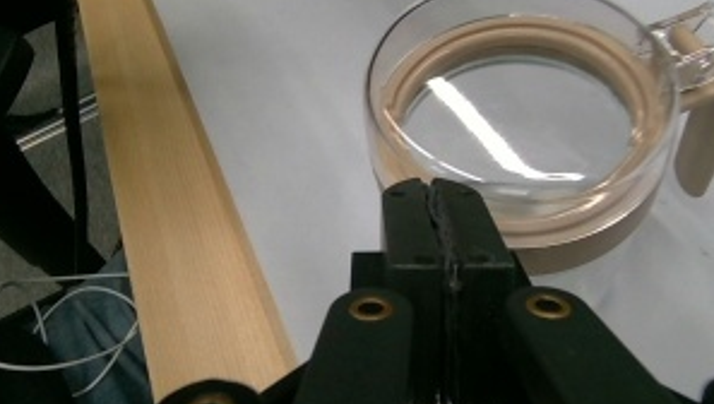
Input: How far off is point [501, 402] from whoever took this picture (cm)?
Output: 7.4 cm
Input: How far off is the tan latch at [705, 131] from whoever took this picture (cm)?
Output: 15.8 cm
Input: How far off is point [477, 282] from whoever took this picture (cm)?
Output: 7.5 cm
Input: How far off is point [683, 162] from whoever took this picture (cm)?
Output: 18.0 cm
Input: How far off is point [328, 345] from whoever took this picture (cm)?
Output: 6.5 cm
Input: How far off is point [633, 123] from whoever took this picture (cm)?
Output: 13.1 cm
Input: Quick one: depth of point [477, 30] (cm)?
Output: 15.6 cm
